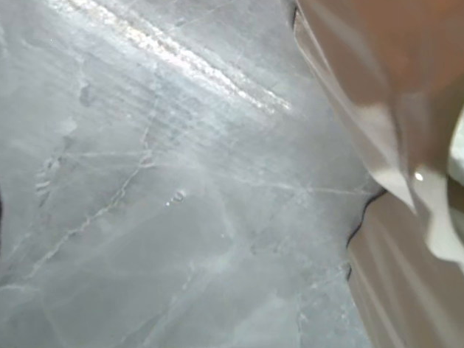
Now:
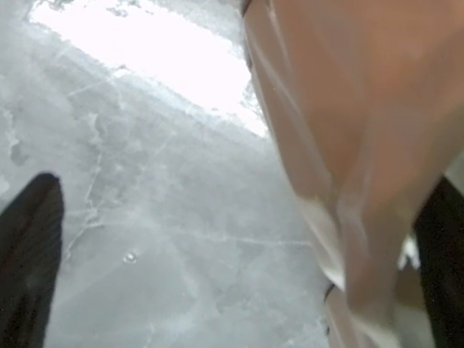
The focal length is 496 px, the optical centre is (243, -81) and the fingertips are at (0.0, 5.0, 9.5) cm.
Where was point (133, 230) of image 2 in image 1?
[181, 172]
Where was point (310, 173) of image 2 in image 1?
[372, 86]
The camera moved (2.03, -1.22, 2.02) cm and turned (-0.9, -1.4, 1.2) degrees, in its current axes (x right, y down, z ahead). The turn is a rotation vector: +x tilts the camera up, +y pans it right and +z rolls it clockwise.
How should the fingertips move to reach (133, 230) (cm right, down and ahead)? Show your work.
Match in image 1: (181, 172)
Lens distortion: small
Corrected for the turn = (181, 172) rotated by (0.9, 1.4, -1.2) degrees = (199, 163)
Parallax in y = 163 - 230 = -67 px
Pixels from centre = 163 - (-81) = 244 px
Depth = (focal length · move down - pixels from centre · move ahead) / parallax = (496 · (-1.22) - 244 · 2.02) / (-67) = (-605.12 - 492.88) / (-67) = -1098 / (-67) = 16.4 cm
Right of the camera ≈ -3.6 cm
Down from the camera ≈ 9.6 cm
From the fingertips = (right, down, depth) - fingertips = (-3.6, 9.6, 16.4) - (0.0, 5.0, 9.5) = (-3.6, 4.6, 6.9) cm
Between the fingers? no
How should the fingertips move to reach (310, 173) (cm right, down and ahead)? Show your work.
Match in image 1: (372, 86)
Lens distortion: small
Corrected for the turn = (372, 86) rotated by (0.9, 1.4, -1.2) degrees = (388, 76)
Parallax in y = 76 - 173 = -97 px
Pixels from centre = 76 - (-81) = 157 px
Depth = (focal length · move down - pixels from centre · move ahead) / parallax = (496 · (-1.22) - 157 · 2.02) / (-97) = (-605.12 - 317.14) / (-97) = -922.26 / (-97) = 9.5 cm
Right of the camera ≈ 1.3 cm
Down from the camera ≈ 4.6 cm
From the fingertips = (right, down, depth) - fingertips = (1.3, 4.6, 9.5) - (0.0, 5.0, 9.5) = (1.3, -0.4, 0.0) cm
Between the fingers? yes
